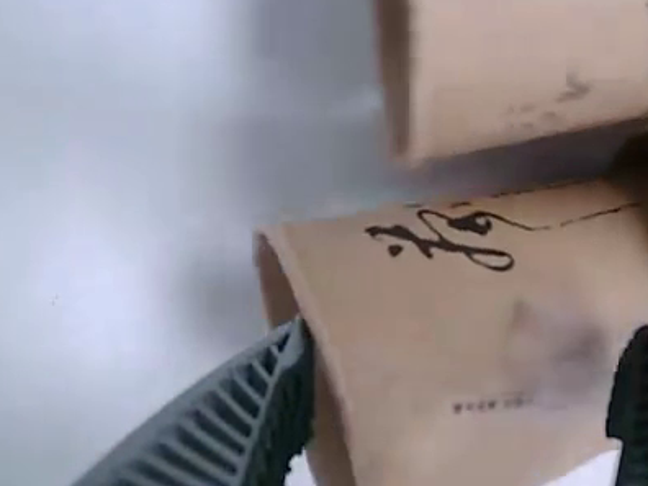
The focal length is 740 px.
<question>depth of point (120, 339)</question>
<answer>21.2cm.</answer>
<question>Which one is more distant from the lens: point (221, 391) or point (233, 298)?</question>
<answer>Point (233, 298).</answer>
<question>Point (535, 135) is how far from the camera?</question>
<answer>13.7cm.</answer>
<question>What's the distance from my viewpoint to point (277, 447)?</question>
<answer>10.7cm.</answer>
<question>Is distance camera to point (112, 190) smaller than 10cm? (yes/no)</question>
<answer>No.</answer>
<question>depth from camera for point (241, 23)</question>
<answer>18.5cm.</answer>
